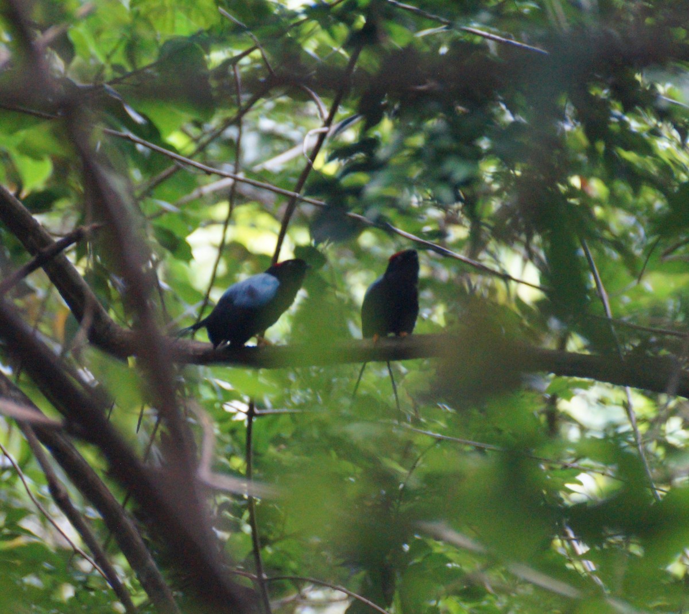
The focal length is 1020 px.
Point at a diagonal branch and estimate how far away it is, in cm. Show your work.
Location: (316, 149)
Endpoints: (273, 263), (362, 39)
Size in the image = √((362 − 273)² + (263 − 39)²) = 241 px
Physical size ≈ 17.0 cm
Depth = focal length × physical size ÷ size in the image = 1020 × 17.0 ÷ 241 = 72.0 cm
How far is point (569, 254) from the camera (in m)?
0.419
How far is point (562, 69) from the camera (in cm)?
48.8
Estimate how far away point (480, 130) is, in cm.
55.3
